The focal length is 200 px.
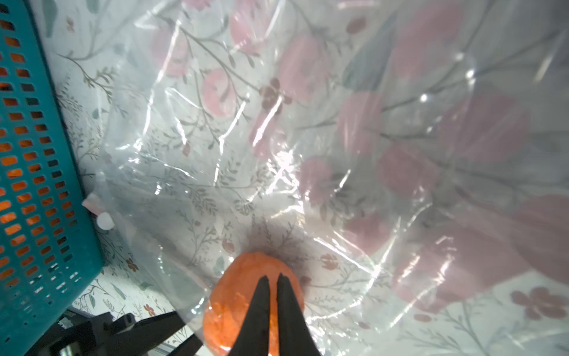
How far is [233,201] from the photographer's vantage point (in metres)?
0.15

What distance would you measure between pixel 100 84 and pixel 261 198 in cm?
16.4

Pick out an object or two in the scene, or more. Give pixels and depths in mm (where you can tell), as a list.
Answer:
- orange [233, 308]
- bag [215, 154]: 144 mm

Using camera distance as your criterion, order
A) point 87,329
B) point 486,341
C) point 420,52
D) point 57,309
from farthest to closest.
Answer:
point 57,309
point 87,329
point 486,341
point 420,52

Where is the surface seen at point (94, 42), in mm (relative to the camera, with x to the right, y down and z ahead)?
(-142, -96, 156)

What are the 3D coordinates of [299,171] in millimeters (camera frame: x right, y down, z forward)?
(14, -2, 124)

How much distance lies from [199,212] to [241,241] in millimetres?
43

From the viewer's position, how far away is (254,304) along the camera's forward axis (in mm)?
79

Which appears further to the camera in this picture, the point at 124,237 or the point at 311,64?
the point at 124,237

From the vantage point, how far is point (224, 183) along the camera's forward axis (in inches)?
5.84

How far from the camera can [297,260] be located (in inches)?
5.65

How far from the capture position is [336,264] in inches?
5.22

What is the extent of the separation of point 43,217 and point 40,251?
3.0 centimetres

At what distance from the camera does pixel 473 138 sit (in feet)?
0.29

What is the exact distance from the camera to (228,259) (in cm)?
17.0

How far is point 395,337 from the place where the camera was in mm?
132

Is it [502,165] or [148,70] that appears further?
[148,70]

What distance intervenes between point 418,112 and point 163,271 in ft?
0.82
